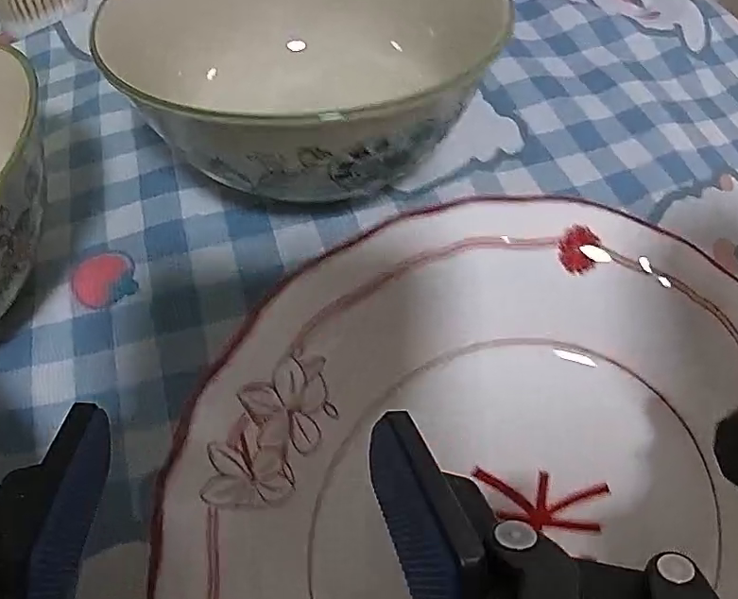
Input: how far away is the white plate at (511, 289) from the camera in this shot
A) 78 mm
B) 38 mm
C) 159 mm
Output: C)
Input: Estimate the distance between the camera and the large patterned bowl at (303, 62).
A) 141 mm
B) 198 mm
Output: B)
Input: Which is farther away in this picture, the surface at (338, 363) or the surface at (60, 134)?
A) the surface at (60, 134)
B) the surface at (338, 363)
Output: A)
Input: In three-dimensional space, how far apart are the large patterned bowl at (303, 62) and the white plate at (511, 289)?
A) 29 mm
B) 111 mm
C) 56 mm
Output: B)
